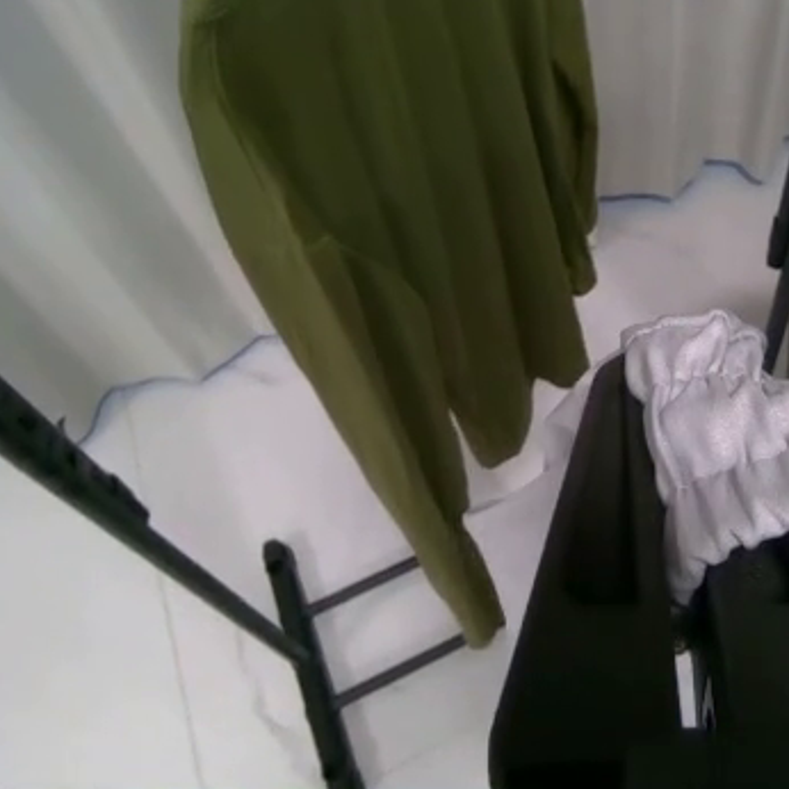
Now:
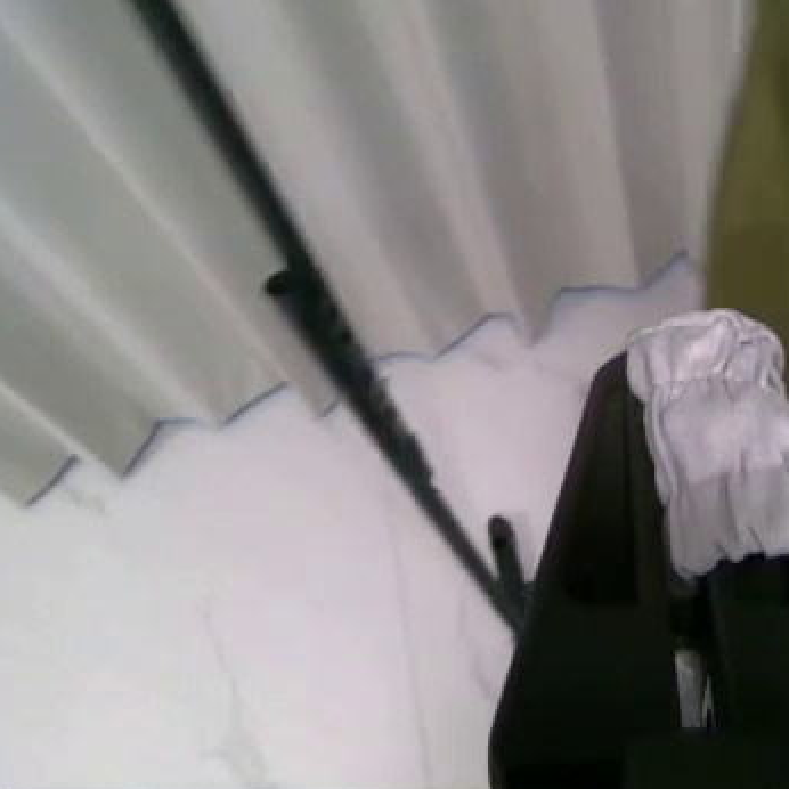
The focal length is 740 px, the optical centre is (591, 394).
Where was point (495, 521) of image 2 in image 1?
[271, 545]
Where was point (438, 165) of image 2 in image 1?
[166, 177]
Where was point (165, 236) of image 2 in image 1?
out of view
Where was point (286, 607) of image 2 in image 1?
[35, 673]
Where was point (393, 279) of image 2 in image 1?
[132, 301]
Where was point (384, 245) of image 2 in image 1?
[115, 265]
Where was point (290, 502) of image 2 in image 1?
[36, 556]
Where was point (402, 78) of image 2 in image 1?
[103, 85]
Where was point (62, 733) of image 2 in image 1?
out of view
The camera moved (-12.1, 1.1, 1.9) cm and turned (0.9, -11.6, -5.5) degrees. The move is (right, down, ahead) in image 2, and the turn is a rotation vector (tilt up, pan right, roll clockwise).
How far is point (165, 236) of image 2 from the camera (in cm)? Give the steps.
Match in image 1: out of view, so can't triangulate
Depth by eye ≈ 105.6 cm
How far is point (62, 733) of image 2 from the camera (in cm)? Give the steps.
Match in image 1: out of view, so can't triangulate
Depth by eye ≈ 107.8 cm
